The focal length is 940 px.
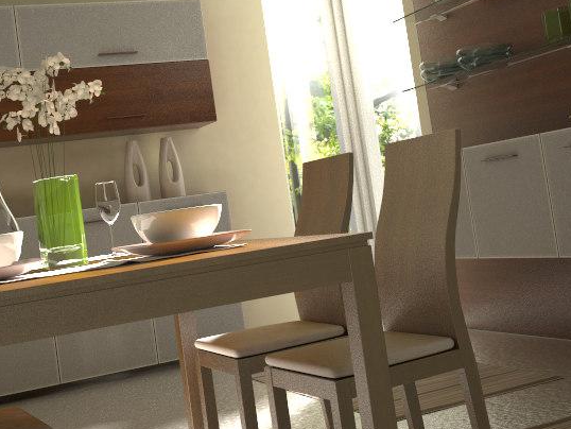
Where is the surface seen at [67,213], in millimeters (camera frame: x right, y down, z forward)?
(-604, -2, 2611)

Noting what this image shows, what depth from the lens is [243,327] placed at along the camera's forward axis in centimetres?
589

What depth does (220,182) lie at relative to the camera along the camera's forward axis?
6.24 metres

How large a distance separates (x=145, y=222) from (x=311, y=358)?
556 mm

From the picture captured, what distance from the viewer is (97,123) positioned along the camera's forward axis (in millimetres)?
5574

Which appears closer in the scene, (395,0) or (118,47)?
(118,47)

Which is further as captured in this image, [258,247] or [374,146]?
[374,146]

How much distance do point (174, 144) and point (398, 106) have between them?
151cm

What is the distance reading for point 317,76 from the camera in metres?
6.70

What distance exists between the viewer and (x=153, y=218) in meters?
2.32

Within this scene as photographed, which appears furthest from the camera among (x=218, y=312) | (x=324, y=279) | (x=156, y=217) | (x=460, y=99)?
(x=218, y=312)

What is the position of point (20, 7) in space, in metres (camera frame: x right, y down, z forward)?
(-1.55, -1.20, 5.42)

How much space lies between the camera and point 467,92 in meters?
5.28

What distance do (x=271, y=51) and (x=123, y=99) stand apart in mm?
1346

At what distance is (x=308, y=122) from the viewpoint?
665 cm

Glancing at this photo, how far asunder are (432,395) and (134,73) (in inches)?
110

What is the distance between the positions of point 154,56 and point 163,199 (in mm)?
877

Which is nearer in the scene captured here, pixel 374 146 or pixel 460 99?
pixel 460 99

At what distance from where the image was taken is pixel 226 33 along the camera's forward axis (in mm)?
6308

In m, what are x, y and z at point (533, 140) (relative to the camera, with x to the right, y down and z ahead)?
(1.14, -0.34, 4.31)

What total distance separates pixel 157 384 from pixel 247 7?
8.68ft

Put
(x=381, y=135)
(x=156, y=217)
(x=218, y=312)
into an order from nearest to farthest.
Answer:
1. (x=156, y=217)
2. (x=218, y=312)
3. (x=381, y=135)

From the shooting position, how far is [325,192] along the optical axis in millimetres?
3195
